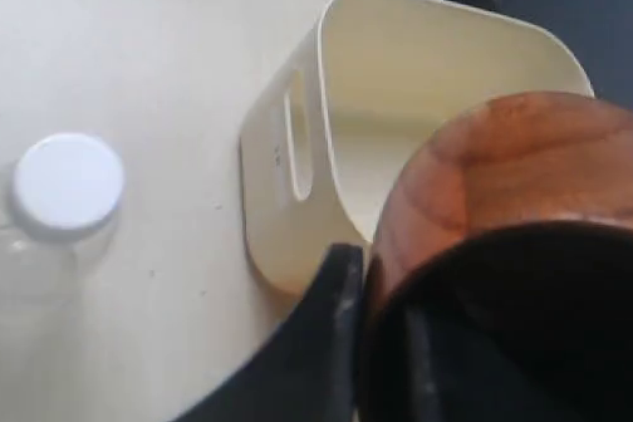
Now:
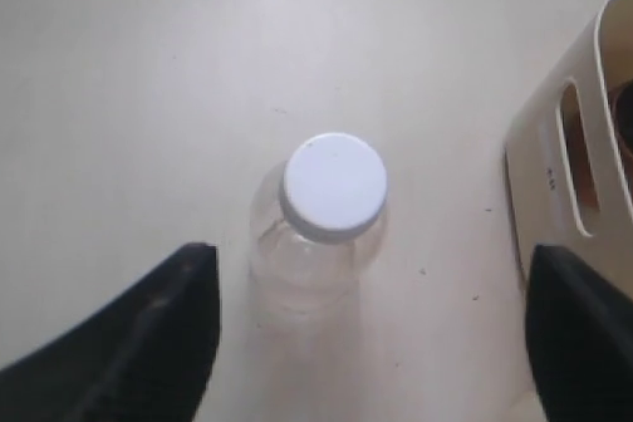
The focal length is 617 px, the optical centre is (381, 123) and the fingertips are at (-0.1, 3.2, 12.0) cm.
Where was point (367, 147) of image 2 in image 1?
[103, 147]
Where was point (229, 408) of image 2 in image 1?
out of view
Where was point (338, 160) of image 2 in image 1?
[73, 159]
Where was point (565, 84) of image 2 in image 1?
[294, 73]
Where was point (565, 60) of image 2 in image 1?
[294, 54]
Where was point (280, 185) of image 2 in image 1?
[7, 188]
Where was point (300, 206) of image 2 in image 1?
[32, 206]
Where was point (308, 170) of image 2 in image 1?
[41, 170]
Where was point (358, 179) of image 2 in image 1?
[95, 177]
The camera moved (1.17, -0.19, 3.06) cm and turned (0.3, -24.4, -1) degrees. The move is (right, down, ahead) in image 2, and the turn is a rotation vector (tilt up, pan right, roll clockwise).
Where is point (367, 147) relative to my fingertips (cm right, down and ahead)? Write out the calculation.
Match in image 1: (103, 147)
Lens distortion: too large to triangulate
Estimated depth ≈ 23.5 cm
Right of the camera = (x - centre x) * depth / focal length = (367 - 381) * 23.5 / 617 = -0.5 cm
Down from the camera = (y - centre y) * depth / focal length = (147 - 123) * 23.5 / 617 = 0.9 cm
Offset = (right, down, depth) - fingertips = (-0.5, 0.9, 23.5) - (-0.1, 3.2, 12.0) = (-0.4, -2.3, 11.5) cm
Is that point where the fingertips would close? no
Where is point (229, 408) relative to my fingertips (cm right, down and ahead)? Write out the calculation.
Match in image 1: out of view, so can't triangulate
Estimated depth ≈ 32.2 cm
Right of the camera ≈ -7.9 cm
Down from the camera ≈ 14.7 cm
Offset = (right, down, depth) - fingertips = (-7.9, 14.7, 32.2) - (-0.1, 3.2, 12.0) = (-7.8, 11.5, 20.2) cm
Is that point where the fingertips would close? no
